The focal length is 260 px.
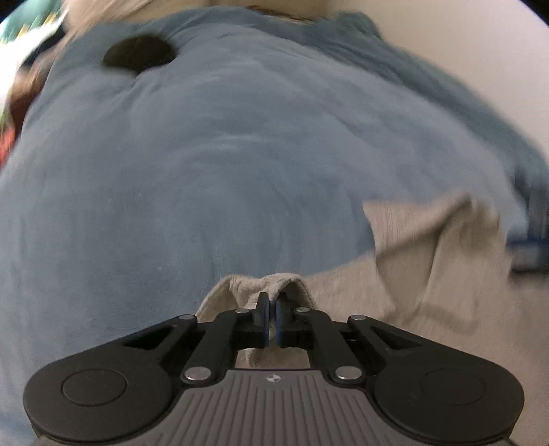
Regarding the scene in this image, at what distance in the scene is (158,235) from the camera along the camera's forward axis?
0.208m

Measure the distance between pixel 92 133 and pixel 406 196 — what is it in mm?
437

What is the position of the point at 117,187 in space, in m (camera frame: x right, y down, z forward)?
(-0.168, -0.057, 0.232)

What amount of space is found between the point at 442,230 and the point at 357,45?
1111 millimetres

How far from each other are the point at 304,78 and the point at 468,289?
17.27 inches

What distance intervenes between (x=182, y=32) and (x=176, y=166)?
947 millimetres

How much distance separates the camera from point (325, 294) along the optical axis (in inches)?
7.31

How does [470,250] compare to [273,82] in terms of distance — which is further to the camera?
[273,82]

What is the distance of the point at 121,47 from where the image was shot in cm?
58.7

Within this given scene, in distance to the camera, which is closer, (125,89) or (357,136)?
(357,136)

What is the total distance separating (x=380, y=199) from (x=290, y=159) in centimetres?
10.7

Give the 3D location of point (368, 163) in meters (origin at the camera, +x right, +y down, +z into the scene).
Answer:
(0.108, -0.091, 0.275)

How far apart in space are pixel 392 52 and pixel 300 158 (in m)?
1.000

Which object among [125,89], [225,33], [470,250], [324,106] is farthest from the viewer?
[225,33]

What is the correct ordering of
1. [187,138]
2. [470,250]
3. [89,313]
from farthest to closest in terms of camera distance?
1. [187,138]
2. [470,250]
3. [89,313]

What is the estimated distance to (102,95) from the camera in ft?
1.259

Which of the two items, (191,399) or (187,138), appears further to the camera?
(187,138)

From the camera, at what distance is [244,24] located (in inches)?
33.83

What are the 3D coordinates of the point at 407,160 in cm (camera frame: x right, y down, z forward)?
(17.2, -10.6, 29.1)

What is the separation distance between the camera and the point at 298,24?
1015 millimetres

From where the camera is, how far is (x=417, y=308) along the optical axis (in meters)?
0.189

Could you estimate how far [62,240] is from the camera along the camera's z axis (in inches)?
6.99

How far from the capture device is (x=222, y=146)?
0.290m
